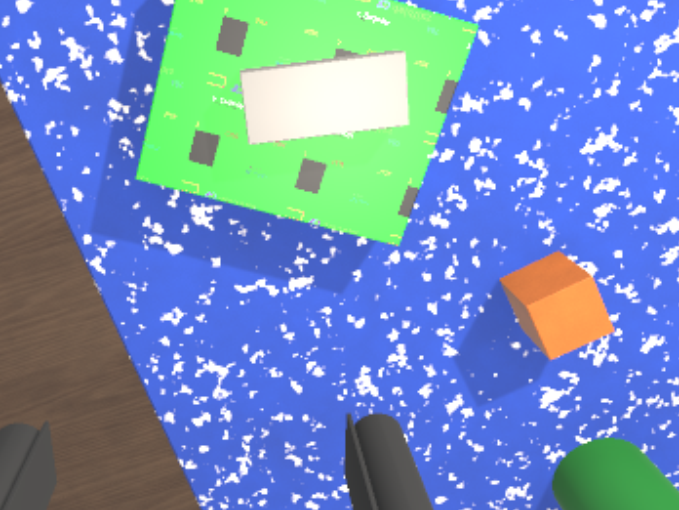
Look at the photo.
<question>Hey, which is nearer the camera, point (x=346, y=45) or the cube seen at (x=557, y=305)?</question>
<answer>Point (x=346, y=45) is closer.</answer>
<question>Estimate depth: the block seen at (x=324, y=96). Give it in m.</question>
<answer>Depth: 0.289 m.</answer>
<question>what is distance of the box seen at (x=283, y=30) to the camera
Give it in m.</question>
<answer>About 0.293 m from the camera.</answer>
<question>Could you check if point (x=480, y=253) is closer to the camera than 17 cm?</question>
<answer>nope</answer>
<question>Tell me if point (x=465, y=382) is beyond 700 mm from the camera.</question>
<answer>nope</answer>
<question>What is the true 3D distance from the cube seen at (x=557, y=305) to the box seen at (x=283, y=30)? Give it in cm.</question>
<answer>Around 21.2 cm.</answer>
